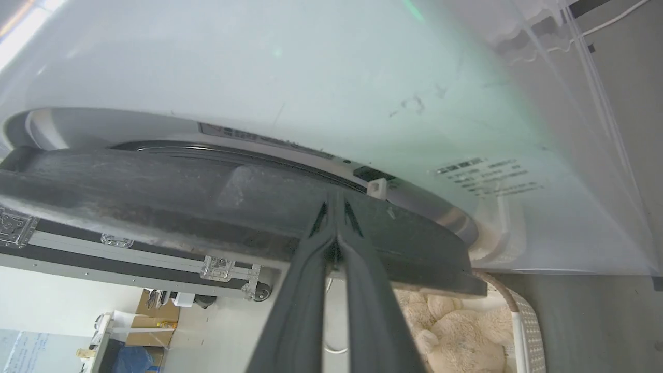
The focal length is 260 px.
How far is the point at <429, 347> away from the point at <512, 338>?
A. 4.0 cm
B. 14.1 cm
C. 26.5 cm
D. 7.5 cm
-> B
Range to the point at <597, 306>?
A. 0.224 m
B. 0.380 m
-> B
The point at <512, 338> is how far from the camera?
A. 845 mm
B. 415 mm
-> B
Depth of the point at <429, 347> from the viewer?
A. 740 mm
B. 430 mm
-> B
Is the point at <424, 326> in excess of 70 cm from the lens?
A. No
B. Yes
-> A
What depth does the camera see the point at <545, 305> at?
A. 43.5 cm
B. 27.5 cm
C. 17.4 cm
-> A
